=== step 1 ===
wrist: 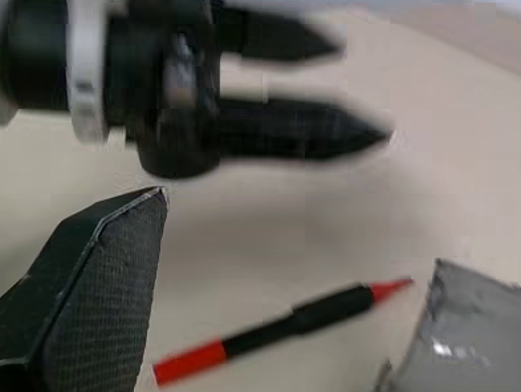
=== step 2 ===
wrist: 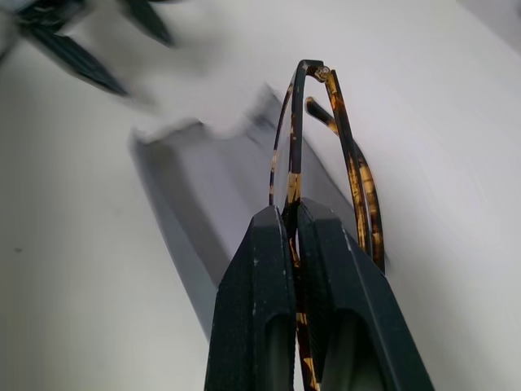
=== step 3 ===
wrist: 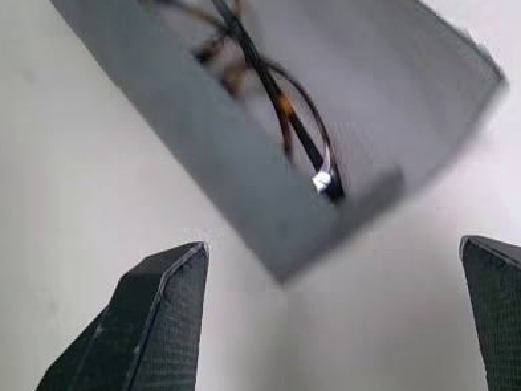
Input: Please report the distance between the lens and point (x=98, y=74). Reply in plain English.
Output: The picture puts point (x=98, y=74) at a depth of 21.0 centimetres.
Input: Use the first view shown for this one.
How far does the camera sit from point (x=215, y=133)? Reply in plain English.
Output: The distance between the lens and point (x=215, y=133) is 20.2 centimetres.
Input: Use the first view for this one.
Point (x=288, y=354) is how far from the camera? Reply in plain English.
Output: The camera is separated from point (x=288, y=354) by 24.3 centimetres.
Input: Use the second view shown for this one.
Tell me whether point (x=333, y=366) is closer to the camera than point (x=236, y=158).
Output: Yes
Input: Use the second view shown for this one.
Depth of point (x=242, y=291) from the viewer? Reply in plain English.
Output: The distance from the camera to point (x=242, y=291) is 6.3 centimetres.
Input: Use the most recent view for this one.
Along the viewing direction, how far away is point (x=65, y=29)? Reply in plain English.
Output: Point (x=65, y=29) has a depth from the camera of 22.0 centimetres.
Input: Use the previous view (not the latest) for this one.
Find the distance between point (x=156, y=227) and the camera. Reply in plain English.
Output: Measured from the camera, point (x=156, y=227) is 21.7 centimetres away.
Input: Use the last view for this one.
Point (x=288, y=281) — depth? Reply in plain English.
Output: By my estimate, point (x=288, y=281) is 16.4 centimetres from the camera.
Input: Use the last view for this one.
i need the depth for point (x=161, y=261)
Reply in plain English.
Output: Point (x=161, y=261) lies at roughly 8.6 centimetres from the camera.
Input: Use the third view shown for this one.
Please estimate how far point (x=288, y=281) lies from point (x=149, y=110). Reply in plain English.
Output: Point (x=288, y=281) and point (x=149, y=110) are 8.0 centimetres apart.
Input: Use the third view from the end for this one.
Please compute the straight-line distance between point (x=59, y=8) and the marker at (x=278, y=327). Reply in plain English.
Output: The Euclidean distance from point (x=59, y=8) to the marker at (x=278, y=327) measures 16.4 centimetres.
